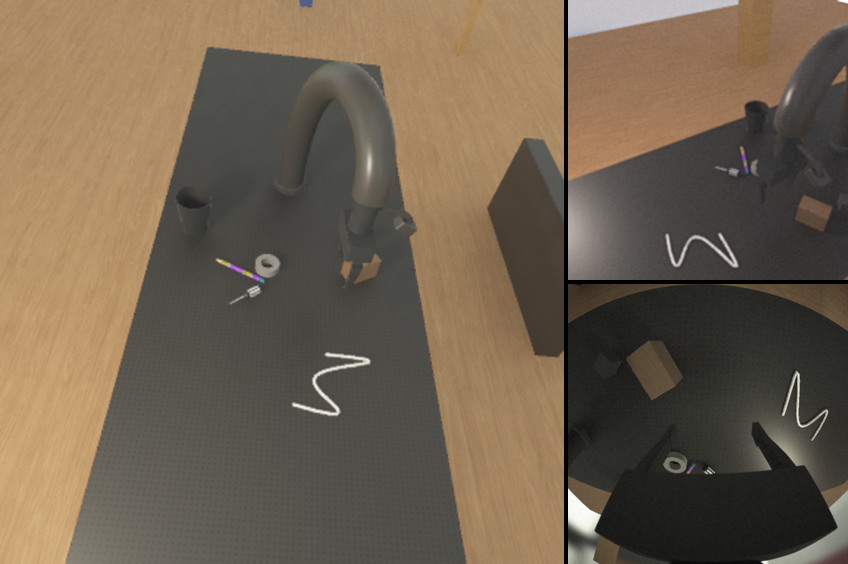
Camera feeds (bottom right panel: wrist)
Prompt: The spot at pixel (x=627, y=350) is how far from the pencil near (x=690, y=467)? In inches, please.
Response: Around 11.6 inches.

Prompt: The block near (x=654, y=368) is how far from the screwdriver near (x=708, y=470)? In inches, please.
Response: Around 10.1 inches.

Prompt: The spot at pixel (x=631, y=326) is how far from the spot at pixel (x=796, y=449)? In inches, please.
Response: Around 18.1 inches.

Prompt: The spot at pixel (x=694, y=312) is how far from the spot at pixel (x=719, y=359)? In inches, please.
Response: Around 3.6 inches.

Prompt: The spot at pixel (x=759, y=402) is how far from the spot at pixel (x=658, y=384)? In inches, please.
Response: Around 7.1 inches.

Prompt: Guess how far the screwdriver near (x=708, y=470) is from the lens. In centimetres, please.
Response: Roughly 32.5 centimetres.

